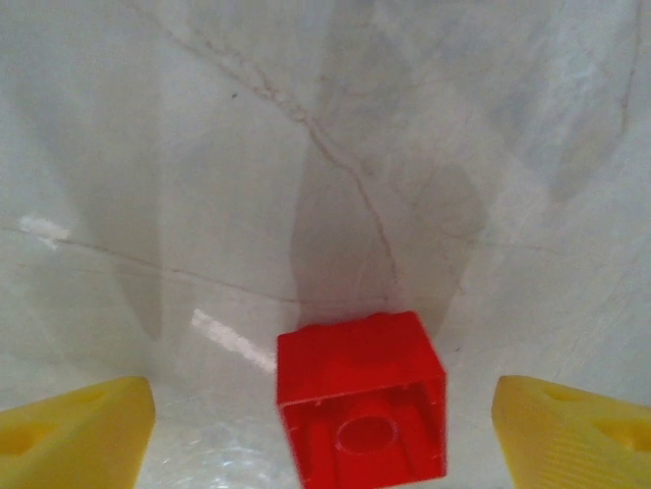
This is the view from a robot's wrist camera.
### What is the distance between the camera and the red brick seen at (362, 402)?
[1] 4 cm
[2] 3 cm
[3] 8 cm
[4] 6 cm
[3] 8 cm

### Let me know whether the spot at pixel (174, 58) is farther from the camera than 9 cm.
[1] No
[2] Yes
[1] No

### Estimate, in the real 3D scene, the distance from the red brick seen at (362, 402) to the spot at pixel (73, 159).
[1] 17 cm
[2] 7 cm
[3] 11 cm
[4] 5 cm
[2] 7 cm

